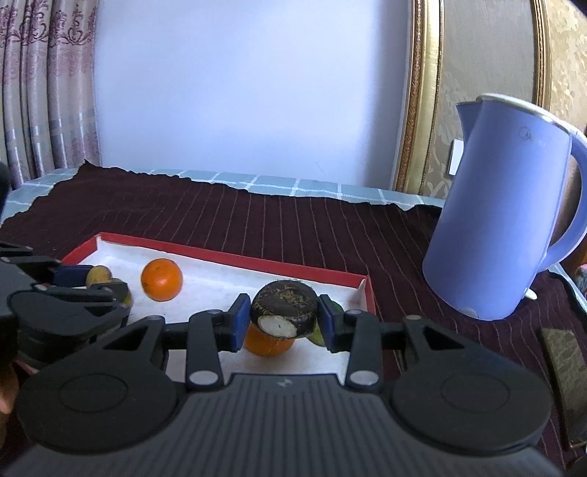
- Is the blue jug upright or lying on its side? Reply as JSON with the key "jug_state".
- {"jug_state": "upright"}
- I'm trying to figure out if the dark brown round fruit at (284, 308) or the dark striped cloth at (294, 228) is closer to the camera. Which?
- The dark brown round fruit.
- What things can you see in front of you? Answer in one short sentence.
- A white tray with a red rim holding several round fruit-like items, a tall blue jug and a dark cloth on a table.
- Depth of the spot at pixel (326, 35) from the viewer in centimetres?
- 59.6 cm.
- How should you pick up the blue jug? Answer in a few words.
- By its handle, keeping it level.
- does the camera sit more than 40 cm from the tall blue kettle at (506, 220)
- No.
